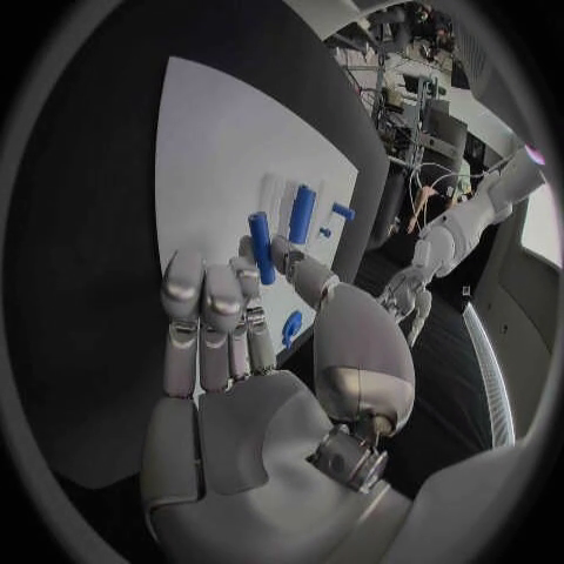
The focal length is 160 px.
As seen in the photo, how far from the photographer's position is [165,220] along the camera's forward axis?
10.4cm

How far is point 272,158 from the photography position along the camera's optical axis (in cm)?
15.0

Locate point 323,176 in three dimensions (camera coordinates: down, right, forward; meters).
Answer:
(-0.133, 0.073, 0.225)

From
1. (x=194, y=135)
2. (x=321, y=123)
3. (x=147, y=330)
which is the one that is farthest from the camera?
(x=321, y=123)

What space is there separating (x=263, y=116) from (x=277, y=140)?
2.7 cm

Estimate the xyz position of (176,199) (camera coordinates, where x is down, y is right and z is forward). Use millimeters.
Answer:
(-52, -81, 104)

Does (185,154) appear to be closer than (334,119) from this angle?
Yes

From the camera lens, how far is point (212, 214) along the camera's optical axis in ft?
0.44

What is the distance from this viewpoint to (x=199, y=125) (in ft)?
0.30

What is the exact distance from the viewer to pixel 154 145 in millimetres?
77

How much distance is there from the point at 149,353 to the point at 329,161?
330 millimetres

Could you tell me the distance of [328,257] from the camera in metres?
0.37

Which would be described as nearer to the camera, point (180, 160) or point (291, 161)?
point (180, 160)

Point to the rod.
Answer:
(262, 247)

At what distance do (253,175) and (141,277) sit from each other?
13.2 cm

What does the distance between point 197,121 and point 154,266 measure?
10.4cm

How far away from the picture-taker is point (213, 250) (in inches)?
5.91

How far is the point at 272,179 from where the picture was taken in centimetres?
16.3
